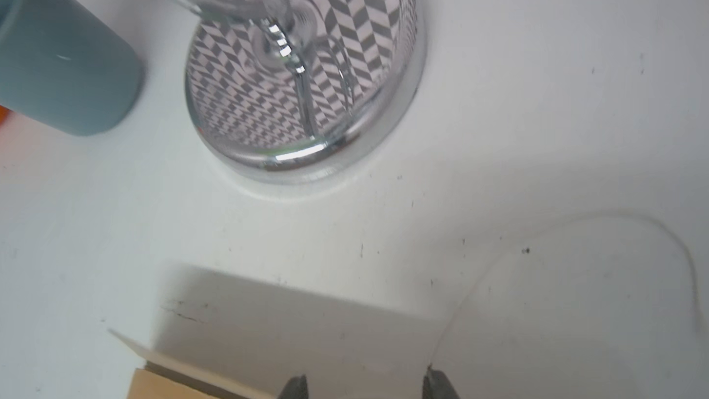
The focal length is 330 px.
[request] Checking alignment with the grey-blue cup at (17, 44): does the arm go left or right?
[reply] Confirmed: left.
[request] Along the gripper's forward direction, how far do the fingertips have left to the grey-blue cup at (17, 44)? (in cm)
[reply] Roughly 12.7 centimeters.
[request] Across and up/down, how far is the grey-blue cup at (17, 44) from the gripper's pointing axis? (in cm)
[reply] Move the gripper 17.8 centimeters to the left and 7.8 centimeters up.
